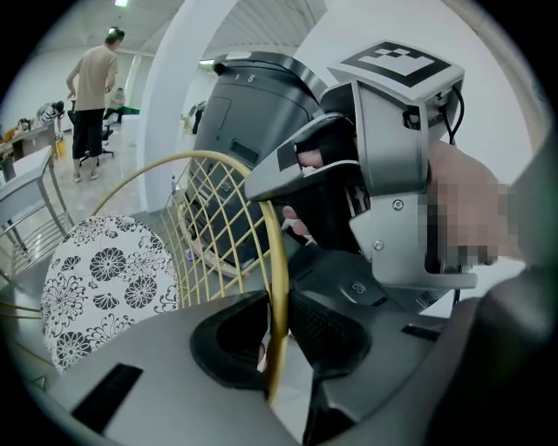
From the camera's point of view, how much farther is the spot at x=163, y=246 than the spot at x=264, y=203? Tell me briefly. 131 mm.
From the camera's point of view, how much farther is the spot at x=267, y=135 than the spot at x=284, y=306? Tell me briefly. 289 mm.
From the camera's point of view, how much farther is the spot at x=266, y=138 than the spot at x=357, y=234? Tell me briefly. 278 mm.
In three-dimensional space, how far apart are the spot at x=284, y=306 and the spot at x=267, y=135? Tell me briefly. 441 mm
I'd like the distance from the camera to the spot at x=246, y=142. Tell me briefly. Close to 396 mm.
how far apart the spot at x=163, y=246 and the spot at x=264, y=203
Tell me briefly. Approximately 309 mm.
